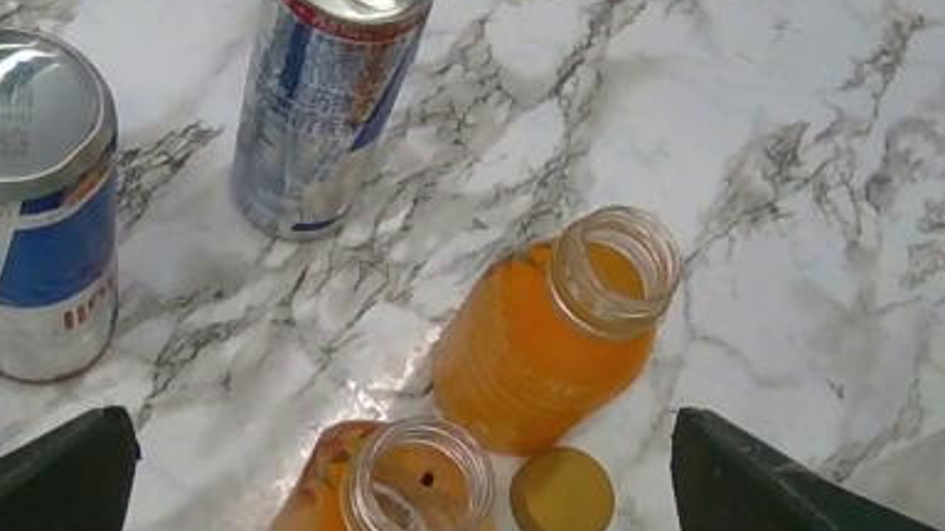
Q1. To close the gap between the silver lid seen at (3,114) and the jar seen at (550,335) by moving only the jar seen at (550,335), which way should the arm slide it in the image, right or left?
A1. left

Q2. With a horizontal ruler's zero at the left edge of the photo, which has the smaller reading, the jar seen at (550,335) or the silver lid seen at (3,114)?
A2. the silver lid

